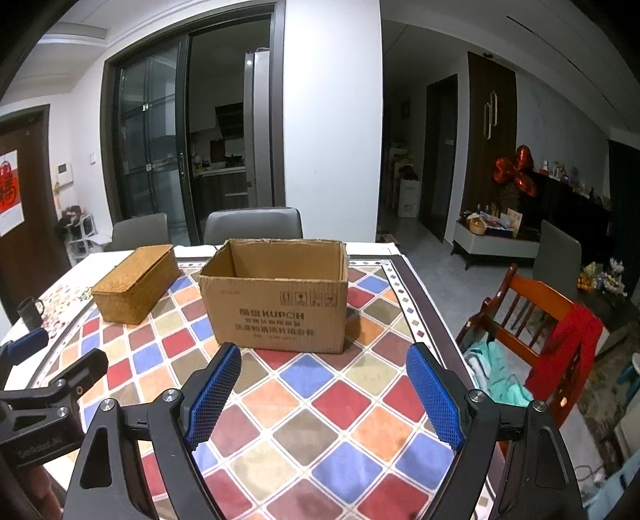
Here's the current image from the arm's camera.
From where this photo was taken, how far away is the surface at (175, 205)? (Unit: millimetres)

1620 mm

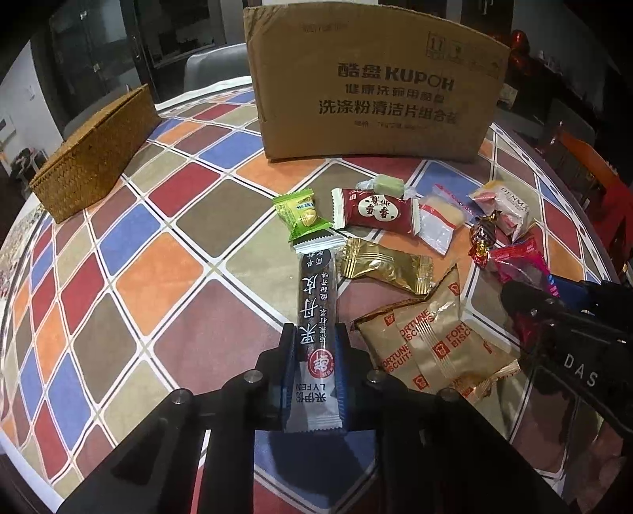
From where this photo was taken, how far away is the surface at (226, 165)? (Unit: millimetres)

226 mm

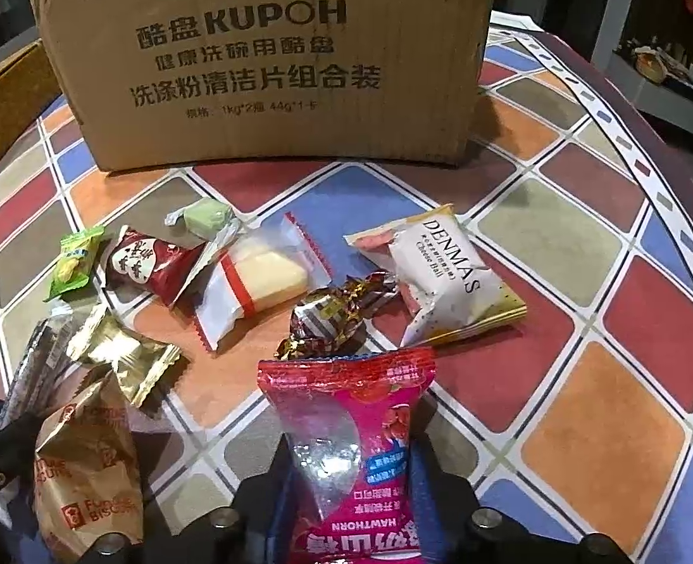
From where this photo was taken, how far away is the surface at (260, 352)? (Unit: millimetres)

147 mm

